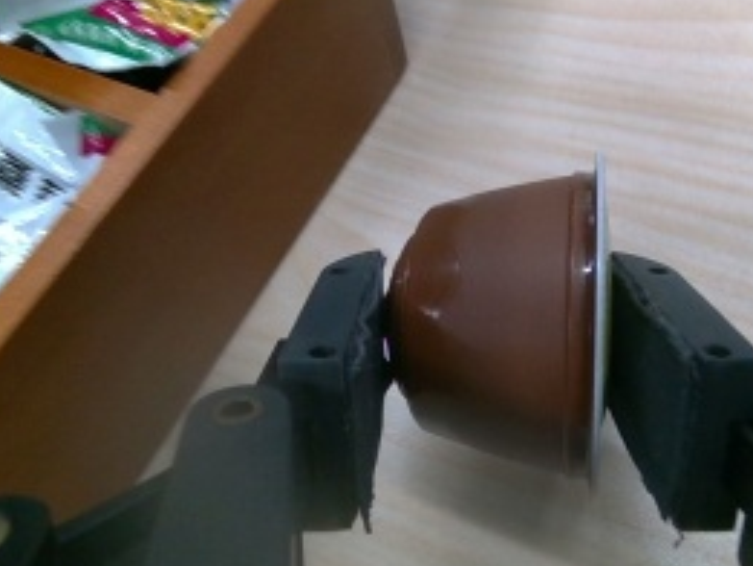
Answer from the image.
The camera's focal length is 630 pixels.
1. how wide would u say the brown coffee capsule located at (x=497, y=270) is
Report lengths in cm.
2.9
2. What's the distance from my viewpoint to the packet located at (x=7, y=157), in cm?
12.0
